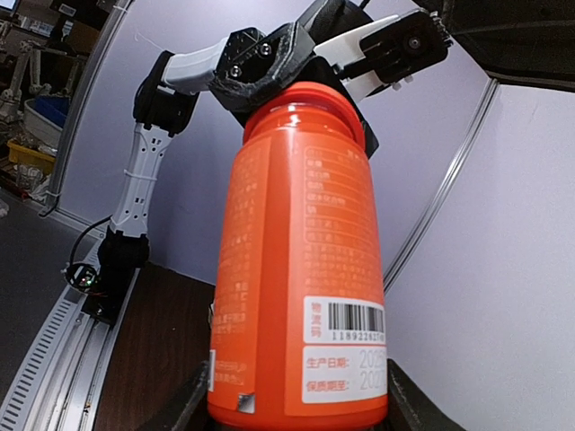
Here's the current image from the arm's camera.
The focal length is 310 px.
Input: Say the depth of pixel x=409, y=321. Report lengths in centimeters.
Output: Roughly 82.7cm.
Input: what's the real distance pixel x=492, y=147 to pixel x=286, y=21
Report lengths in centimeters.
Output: Best guess: 69.0cm.
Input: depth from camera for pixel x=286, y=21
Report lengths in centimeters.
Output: Around 62.5cm.
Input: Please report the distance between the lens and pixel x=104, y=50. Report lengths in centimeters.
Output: About 53.8cm.
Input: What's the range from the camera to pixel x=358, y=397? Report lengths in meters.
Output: Roughly 0.062m from the viewpoint.
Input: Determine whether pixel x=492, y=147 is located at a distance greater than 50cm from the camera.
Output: Yes.
